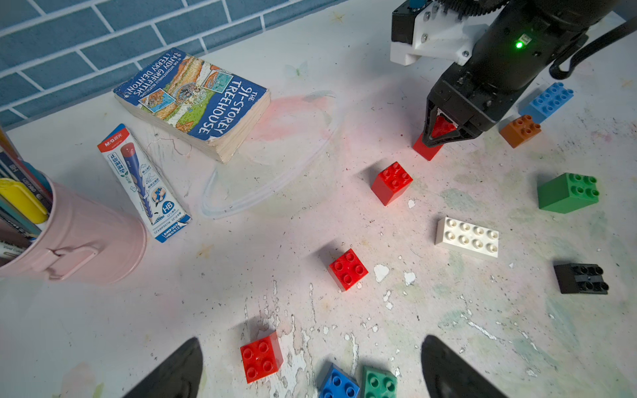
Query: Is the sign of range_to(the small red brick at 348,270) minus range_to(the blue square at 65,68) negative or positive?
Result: Negative.
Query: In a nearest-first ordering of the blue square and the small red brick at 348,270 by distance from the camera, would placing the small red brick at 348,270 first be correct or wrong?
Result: Correct.
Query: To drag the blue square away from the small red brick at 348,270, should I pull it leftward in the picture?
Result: Yes.
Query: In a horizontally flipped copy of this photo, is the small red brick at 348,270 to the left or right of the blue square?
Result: Left.
